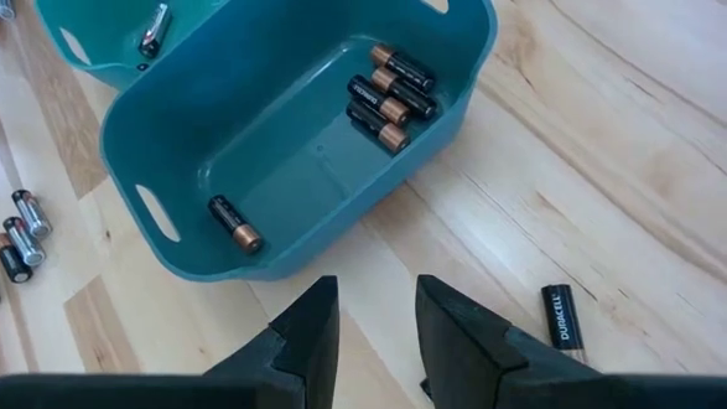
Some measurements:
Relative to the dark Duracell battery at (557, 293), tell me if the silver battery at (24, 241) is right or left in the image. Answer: left
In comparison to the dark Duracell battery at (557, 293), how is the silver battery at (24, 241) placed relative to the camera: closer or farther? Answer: farther
